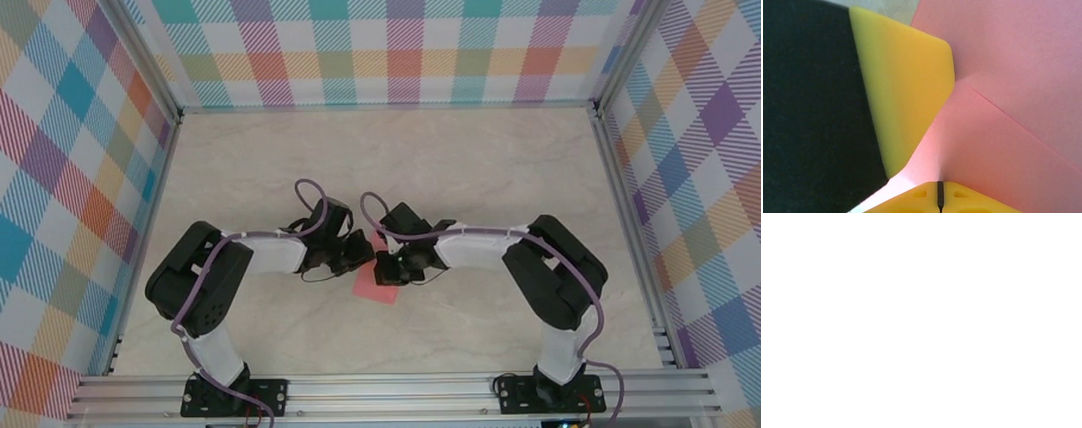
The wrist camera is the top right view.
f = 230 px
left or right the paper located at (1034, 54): right
